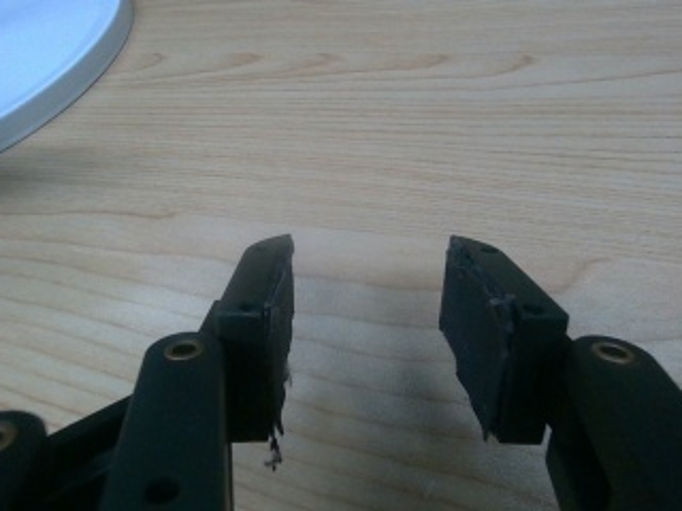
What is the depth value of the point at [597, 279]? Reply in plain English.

The point at [597, 279] has a depth from the camera of 0.131m.

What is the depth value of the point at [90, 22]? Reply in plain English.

The point at [90, 22] has a depth from the camera of 0.227m.

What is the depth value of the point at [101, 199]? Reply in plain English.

The point at [101, 199] has a depth from the camera of 0.171m.

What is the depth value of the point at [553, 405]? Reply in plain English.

The point at [553, 405] has a depth from the camera of 0.073m.

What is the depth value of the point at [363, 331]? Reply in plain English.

The point at [363, 331] has a depth from the camera of 0.130m.

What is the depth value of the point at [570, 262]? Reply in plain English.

The point at [570, 262] has a depth from the camera of 0.135m.

